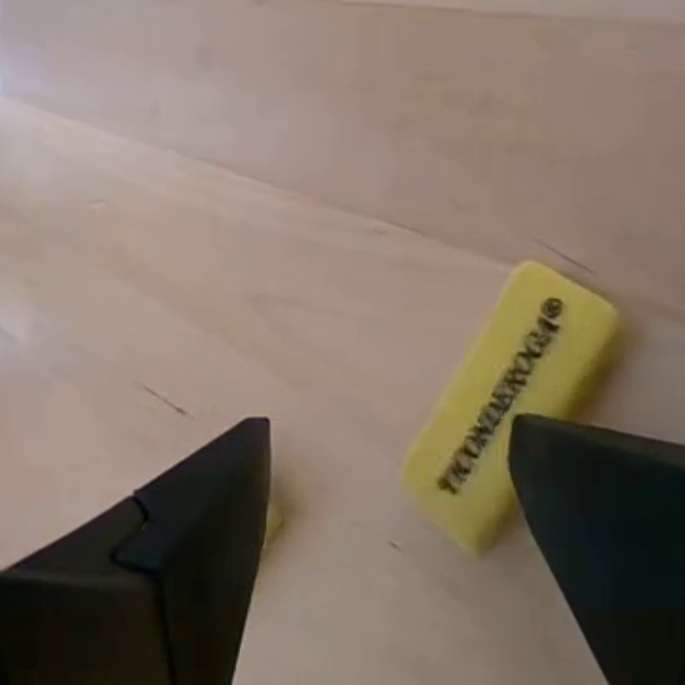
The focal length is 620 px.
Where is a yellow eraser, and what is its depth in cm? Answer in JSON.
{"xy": [543, 345], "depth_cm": 11.3}
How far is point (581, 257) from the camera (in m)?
0.12
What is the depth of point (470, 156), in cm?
12.9
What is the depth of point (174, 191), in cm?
19.3
